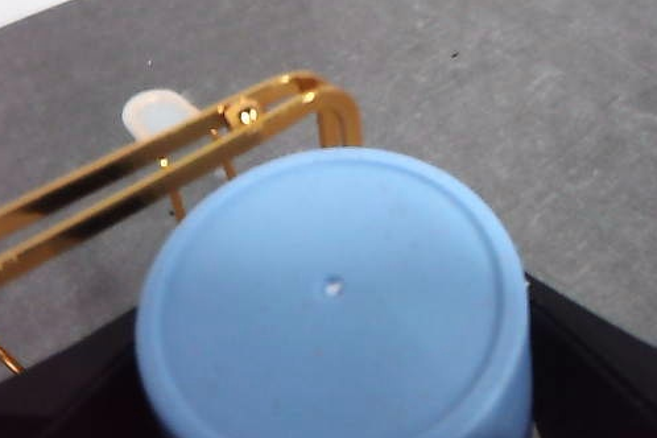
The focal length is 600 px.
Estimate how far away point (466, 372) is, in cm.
7.8
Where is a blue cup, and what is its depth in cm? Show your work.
Pixel: (334, 317)
Opposite edges: (137, 315), (527, 315)
Apparent span = 527 - 137 = 390 px
Physical span: about 5.6 cm
Distance = focal length * physical span / apparent span = 600 * 5.6 / 390 = 8.6 cm
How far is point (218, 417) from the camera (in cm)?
7.6
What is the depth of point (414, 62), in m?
0.429
